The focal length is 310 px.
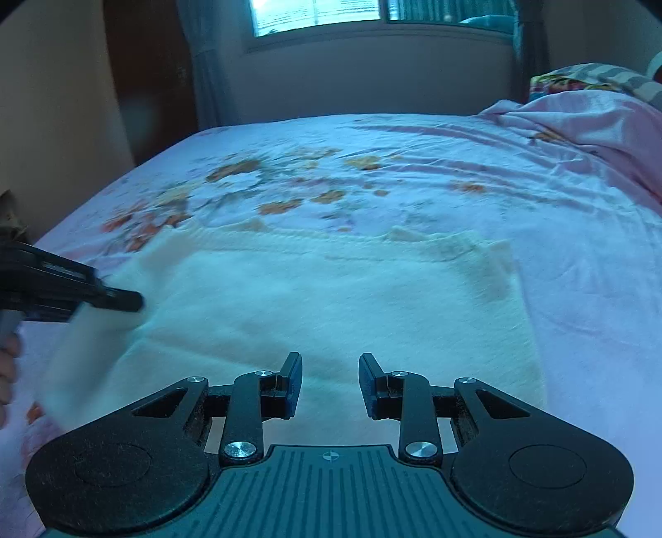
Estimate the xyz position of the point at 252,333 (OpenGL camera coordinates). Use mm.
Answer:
(-59, -36, -225)

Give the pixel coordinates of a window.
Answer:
(314,16)

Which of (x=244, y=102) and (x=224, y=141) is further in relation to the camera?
(x=244, y=102)

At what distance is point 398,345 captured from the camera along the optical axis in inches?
8.16

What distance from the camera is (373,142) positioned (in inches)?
24.61

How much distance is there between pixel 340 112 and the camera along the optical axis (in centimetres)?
160.2

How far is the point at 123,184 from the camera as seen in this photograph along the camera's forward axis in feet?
2.315

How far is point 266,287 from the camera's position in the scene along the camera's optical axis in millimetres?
271

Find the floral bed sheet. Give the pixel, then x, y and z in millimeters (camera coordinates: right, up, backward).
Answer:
[372,174], at (65, 175, -462)

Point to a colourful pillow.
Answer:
(579, 81)

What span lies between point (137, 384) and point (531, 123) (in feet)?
3.075

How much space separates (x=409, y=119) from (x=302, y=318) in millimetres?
827

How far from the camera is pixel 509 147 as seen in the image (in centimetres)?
54.9

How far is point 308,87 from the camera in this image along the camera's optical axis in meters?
1.547

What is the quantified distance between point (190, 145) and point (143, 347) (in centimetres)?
97.1

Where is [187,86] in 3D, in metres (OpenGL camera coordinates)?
(-0.985, 1.360, -1.622)

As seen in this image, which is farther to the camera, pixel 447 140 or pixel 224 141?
pixel 224 141

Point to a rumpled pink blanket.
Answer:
[599,116]

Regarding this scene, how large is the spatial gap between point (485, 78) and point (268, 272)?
1759 mm

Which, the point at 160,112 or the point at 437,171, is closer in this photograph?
the point at 437,171

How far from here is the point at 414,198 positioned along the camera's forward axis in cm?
38.2

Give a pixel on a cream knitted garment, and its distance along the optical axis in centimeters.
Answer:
[331, 298], 25.3 centimeters
